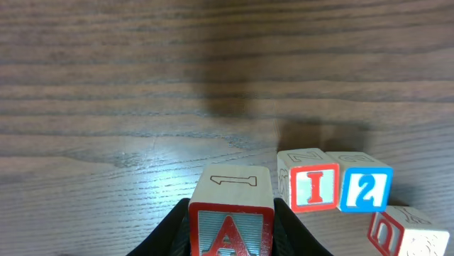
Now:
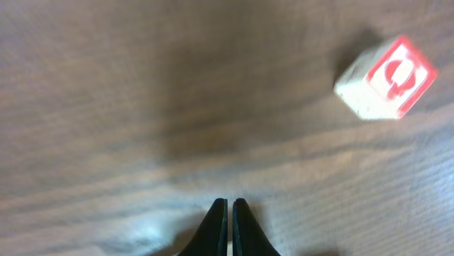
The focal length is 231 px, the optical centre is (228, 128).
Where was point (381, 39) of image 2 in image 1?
out of view
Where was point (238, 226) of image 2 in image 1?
on the gripper
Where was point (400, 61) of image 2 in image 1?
out of view
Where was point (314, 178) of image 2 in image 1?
[417, 121]
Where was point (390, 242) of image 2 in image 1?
out of view
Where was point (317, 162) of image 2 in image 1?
[424, 107]
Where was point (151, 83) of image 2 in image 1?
[302, 0]
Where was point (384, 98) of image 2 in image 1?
out of view
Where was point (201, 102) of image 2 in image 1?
[342, 28]
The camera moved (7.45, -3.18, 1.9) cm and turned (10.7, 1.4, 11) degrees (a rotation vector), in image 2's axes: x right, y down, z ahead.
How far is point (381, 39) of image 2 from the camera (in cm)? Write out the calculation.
Same point in image 1: out of view, so can't triangulate
Estimated depth ≈ 14.9 cm
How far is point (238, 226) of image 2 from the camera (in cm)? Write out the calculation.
Same point in image 1: it moves with the camera, so can't triangulate
Estimated depth ≈ 6.8 cm
